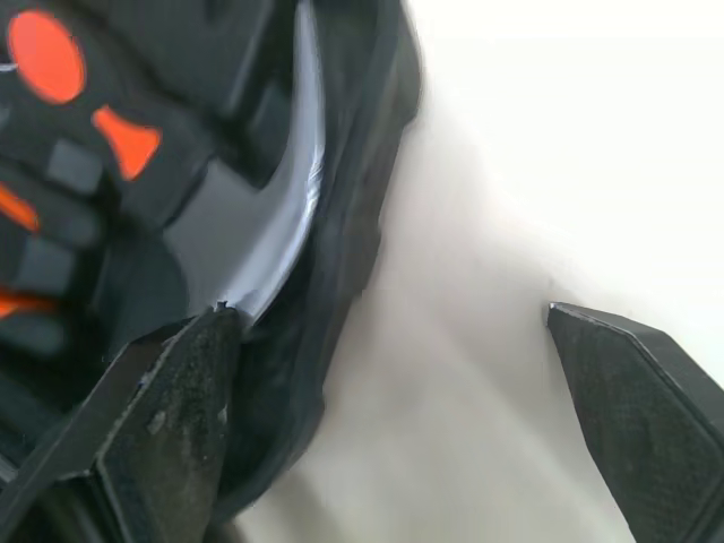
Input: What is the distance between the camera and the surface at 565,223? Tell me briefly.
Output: The z-distance from the camera to the surface at 565,223 is 10.2 cm.
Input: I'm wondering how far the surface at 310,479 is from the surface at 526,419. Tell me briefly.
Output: Straight-line distance, the surface at 526,419 to the surface at 310,479: 5.9 cm.
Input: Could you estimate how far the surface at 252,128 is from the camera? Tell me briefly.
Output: The estimated depth of the surface at 252,128 from the camera is 11.8 cm.
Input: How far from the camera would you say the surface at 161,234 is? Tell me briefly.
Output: Relative to the camera, the surface at 161,234 sits at a depth of 12.0 cm.
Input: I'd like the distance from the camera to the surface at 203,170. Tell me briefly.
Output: The surface at 203,170 sits 11.6 cm from the camera.
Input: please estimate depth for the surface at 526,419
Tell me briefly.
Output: The surface at 526,419 appears at a camera distance of 10.1 cm.
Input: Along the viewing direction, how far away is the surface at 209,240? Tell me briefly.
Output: The estimated depth of the surface at 209,240 from the camera is 11.4 cm.
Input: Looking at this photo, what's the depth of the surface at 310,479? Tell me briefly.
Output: The z-distance from the camera to the surface at 310,479 is 12.0 cm.
